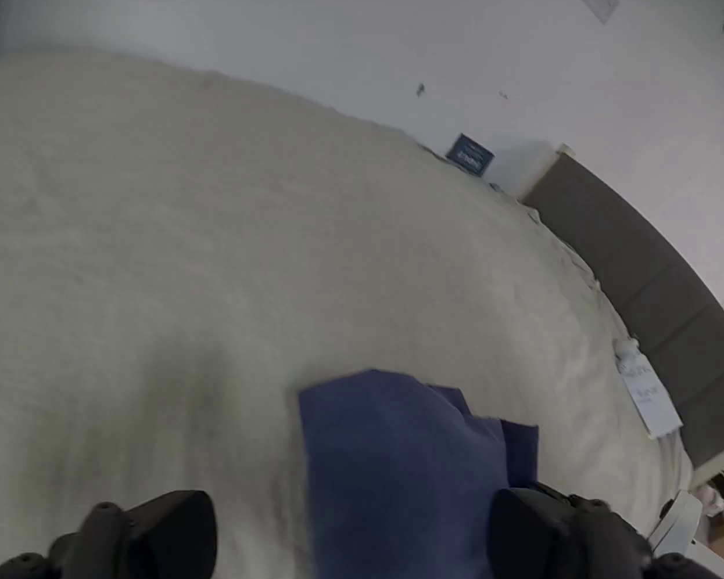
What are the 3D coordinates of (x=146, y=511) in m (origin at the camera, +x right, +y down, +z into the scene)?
(-0.057, 0.056, 0.060)

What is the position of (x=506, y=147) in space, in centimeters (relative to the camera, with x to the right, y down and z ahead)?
(58.2, -59.8, 120.2)

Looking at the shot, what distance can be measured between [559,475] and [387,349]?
23.6 centimetres

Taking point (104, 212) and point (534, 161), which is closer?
point (104, 212)

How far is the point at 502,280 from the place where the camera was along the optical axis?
1.524 ft

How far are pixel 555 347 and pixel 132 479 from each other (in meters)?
0.521

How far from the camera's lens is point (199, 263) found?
190 millimetres

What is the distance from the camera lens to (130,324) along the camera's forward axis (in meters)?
0.140

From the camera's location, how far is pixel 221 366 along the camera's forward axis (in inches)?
6.15

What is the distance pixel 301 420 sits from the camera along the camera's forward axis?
6.31 inches

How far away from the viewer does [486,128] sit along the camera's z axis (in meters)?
1.136

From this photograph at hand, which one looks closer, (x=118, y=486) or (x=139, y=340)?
(x=118, y=486)

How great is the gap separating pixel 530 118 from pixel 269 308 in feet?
4.458

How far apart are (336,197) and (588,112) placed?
4.661 ft

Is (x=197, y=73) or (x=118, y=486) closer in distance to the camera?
(x=118, y=486)

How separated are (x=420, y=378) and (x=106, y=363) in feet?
0.667

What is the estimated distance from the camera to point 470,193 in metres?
0.704

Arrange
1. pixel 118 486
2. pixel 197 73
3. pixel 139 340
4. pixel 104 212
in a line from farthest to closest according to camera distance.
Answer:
1. pixel 197 73
2. pixel 104 212
3. pixel 139 340
4. pixel 118 486

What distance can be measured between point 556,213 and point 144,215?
118.3cm

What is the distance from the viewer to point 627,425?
0.464 m

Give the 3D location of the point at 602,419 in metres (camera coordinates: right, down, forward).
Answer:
(0.386, 0.189, 0.404)

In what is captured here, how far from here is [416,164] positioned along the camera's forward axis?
62.5 centimetres

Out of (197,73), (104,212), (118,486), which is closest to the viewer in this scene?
(118,486)
